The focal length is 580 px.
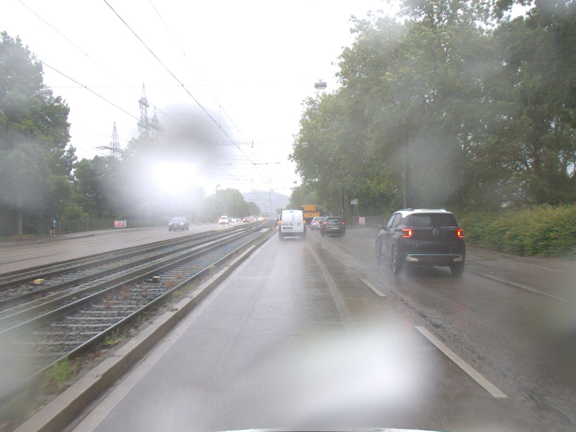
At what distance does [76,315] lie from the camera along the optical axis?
11.0m

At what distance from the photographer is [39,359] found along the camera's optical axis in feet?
25.4

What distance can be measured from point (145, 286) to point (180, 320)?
7.25 m

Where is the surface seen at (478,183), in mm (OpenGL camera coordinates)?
(10466, 1707, -31586)

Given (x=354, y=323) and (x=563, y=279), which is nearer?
(x=354, y=323)

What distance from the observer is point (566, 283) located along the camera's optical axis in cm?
1230

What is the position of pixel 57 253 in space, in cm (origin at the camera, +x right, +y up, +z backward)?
(-1156, -178, -2959)

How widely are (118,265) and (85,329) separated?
12720 mm

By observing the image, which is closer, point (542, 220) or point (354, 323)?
point (354, 323)

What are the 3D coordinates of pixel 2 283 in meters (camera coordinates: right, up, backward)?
(-7.93, -1.80, -16.44)

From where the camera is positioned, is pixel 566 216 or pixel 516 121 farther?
pixel 516 121

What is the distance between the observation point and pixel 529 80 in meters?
15.2

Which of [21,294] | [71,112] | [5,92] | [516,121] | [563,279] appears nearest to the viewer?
[563,279]

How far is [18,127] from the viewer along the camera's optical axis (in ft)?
147

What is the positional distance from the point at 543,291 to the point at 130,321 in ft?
26.1

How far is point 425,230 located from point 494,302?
3720 mm

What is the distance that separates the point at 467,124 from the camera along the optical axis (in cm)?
3019

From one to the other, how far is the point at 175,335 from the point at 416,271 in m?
7.52

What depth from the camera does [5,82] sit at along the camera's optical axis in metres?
45.9

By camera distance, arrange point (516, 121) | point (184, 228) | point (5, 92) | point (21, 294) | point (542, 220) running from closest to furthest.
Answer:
point (21, 294), point (542, 220), point (516, 121), point (5, 92), point (184, 228)

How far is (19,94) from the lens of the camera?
4687cm

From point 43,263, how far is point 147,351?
17.9 meters

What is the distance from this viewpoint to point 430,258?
44.6 feet
